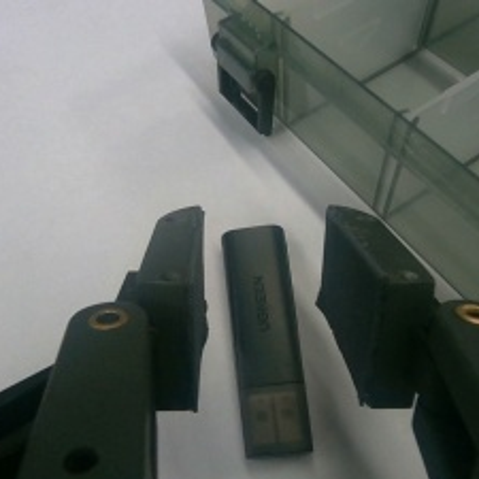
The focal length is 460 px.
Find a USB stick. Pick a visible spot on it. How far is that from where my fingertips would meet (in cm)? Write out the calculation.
Where the fingertips would meet: at (268, 282), depth ≈ 11.2 cm
USB stick: at (267, 341), depth ≈ 11.7 cm
Forward = object depth - fingertip depth = 11.7 - 11.2 = 0.5 cm
Right of the fingertips ≈ 0.0 cm
Down from the fingertips ≈ 1.5 cm
Straight-line distance = √(forward² + right² + down²) = √(0.5² + 0.0² + 1.5²) = 1.6 cm
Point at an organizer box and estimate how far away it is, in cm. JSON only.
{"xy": [463, 137], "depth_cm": 12.6}
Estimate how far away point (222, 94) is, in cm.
16.5
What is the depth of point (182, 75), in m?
0.180
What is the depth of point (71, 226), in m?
0.152
